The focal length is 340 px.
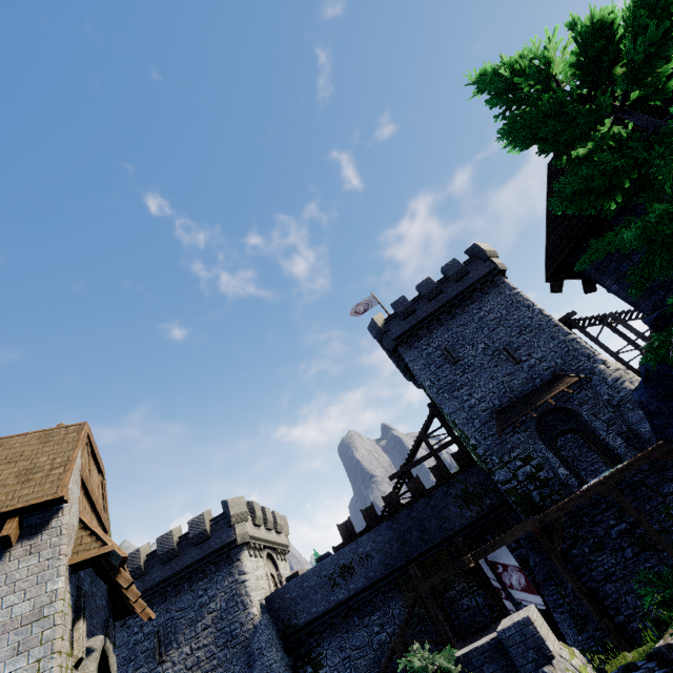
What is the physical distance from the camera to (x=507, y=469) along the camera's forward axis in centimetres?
2033

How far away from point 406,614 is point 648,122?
928 inches

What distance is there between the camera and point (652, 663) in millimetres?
4234

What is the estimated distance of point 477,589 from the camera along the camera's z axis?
66.2 ft

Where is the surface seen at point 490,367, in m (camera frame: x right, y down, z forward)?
(10.69, 2.15, 23.36)

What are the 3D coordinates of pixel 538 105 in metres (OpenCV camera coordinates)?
(3.46, -3.95, 5.75)

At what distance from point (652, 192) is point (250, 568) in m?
28.6

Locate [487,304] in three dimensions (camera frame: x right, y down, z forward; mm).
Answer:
(11428, -2429, 25484)

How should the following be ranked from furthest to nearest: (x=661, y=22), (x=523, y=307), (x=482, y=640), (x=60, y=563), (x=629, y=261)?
1. (x=523, y=307)
2. (x=482, y=640)
3. (x=629, y=261)
4. (x=60, y=563)
5. (x=661, y=22)

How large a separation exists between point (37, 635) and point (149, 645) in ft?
77.4

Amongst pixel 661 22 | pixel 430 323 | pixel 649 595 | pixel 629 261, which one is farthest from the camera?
pixel 430 323

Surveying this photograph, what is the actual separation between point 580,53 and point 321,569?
1092 inches

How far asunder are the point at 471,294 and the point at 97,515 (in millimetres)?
25285

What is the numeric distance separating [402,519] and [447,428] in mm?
7531

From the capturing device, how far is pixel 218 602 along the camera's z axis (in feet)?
74.4

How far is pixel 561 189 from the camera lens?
5570 millimetres

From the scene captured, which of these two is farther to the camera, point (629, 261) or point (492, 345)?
point (492, 345)

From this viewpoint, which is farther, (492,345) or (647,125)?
(492,345)

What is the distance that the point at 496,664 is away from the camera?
8586mm

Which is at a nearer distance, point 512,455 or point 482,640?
point 482,640

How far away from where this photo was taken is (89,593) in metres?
8.06

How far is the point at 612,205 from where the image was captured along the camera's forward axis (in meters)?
5.69

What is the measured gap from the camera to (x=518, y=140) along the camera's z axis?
5.97 metres
